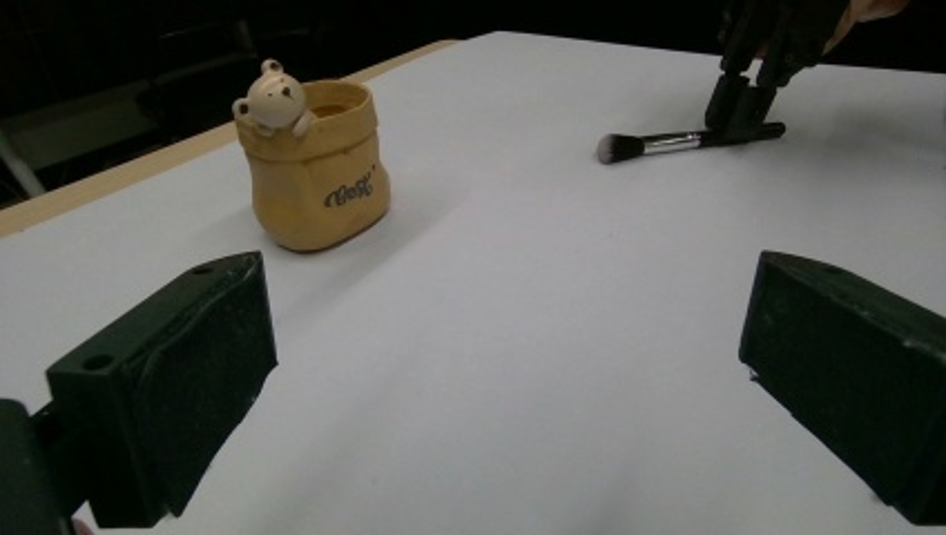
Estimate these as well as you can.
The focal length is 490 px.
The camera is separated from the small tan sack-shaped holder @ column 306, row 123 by 247 mm.
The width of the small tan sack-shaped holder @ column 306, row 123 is 70 mm.
